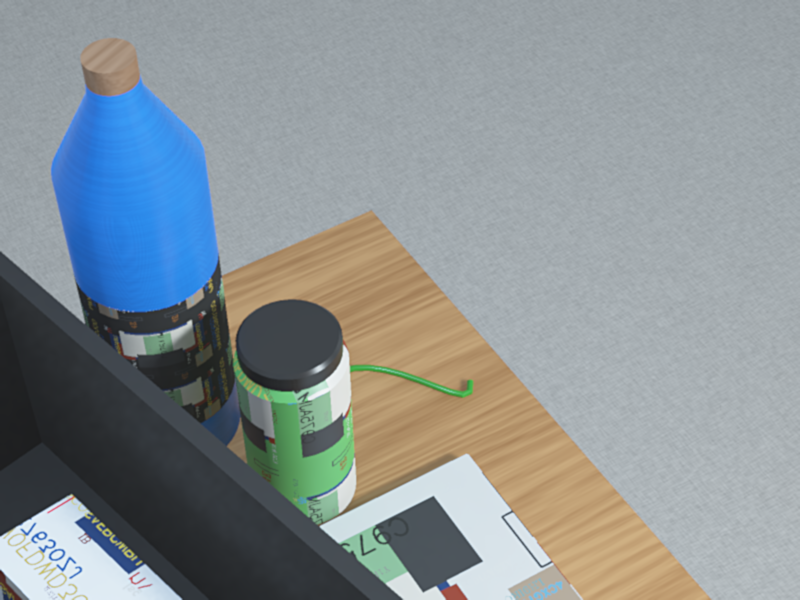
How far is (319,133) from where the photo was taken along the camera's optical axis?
2706 millimetres

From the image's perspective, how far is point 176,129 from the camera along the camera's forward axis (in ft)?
3.032

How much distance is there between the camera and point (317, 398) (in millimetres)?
958

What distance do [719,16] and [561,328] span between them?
0.800 metres

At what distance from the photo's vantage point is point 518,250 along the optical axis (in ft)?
8.257

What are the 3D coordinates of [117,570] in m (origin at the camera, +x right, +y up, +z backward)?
(-0.157, -0.150, -0.914)

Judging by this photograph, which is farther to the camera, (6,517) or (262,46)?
(262,46)

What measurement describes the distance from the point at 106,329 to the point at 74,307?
1492mm

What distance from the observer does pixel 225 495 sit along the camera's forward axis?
2.918ft

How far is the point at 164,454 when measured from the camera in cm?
92.7

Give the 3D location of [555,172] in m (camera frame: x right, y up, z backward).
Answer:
(0.248, 0.204, -2.634)

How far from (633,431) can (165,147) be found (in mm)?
1460

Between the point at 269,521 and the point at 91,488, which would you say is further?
the point at 91,488

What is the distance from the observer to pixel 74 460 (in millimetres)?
1064

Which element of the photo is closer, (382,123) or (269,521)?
(269,521)

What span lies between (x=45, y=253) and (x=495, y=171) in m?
0.718

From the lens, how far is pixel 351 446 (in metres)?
1.027
